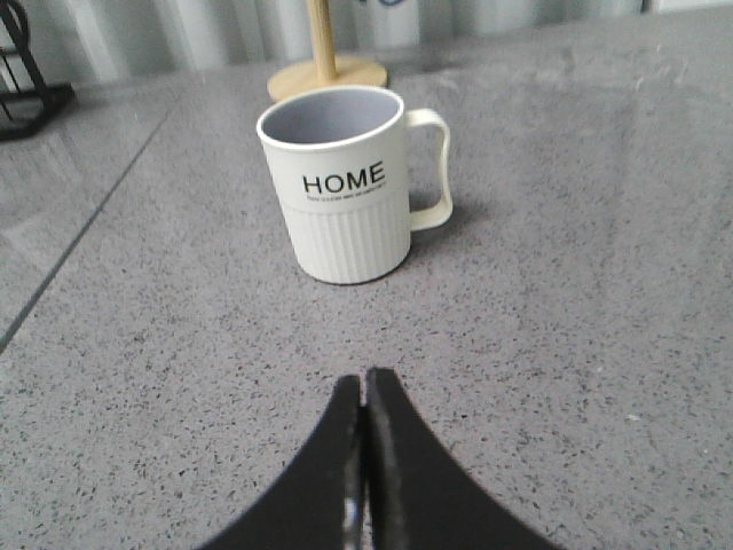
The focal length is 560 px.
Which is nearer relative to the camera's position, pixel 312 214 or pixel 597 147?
pixel 312 214

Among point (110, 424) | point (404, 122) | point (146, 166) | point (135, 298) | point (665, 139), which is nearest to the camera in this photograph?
point (110, 424)

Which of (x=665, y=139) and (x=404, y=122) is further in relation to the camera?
(x=665, y=139)

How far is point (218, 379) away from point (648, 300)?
0.756 ft

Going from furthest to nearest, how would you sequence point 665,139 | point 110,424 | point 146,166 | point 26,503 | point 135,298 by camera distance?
point 146,166 → point 665,139 → point 135,298 → point 110,424 → point 26,503

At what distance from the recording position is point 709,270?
0.314 meters

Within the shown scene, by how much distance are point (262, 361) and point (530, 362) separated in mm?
138

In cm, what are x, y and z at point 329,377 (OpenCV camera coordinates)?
(-1.7, 5.9, 28.7)

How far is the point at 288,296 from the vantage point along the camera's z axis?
341 millimetres

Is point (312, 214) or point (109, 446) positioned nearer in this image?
point (109, 446)

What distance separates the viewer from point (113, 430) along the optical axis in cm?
27.7

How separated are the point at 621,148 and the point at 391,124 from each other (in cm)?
22.7

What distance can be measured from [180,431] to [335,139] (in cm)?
19.6

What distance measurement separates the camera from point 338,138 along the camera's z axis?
361mm

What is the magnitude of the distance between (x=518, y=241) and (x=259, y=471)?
20.7cm

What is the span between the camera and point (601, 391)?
26.0cm

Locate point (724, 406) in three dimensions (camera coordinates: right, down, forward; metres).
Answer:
(0.157, 0.062, 0.247)

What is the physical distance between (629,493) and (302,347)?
16.6 centimetres

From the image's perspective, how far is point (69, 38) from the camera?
72.9 centimetres

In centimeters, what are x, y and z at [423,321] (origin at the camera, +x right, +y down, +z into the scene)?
(3.3, 3.3, 31.0)

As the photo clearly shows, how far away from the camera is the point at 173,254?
39.0cm

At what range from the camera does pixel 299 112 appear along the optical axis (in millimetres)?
344

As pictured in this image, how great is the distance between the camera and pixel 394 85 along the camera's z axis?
0.590 meters
